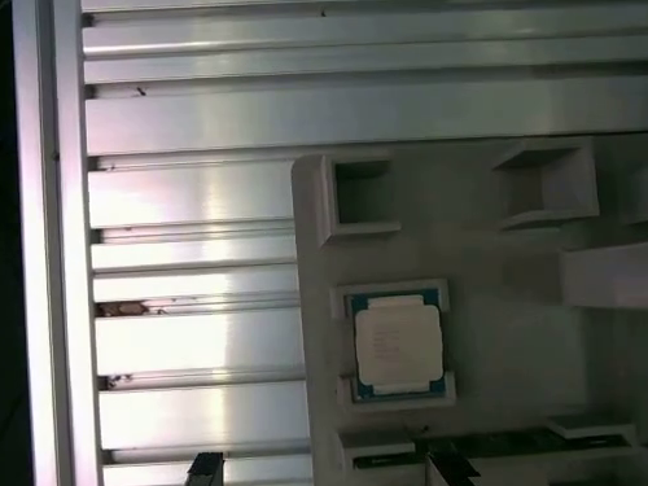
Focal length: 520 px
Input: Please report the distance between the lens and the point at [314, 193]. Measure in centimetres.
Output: 27.1 centimetres.
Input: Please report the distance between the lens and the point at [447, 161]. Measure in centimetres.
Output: 28.2 centimetres.
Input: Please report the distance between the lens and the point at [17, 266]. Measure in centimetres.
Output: 104.7 centimetres.
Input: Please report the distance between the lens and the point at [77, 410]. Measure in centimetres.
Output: 26.2 centimetres.
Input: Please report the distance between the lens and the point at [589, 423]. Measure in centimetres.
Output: 26.3 centimetres.
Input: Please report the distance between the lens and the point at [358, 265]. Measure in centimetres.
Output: 27.3 centimetres.
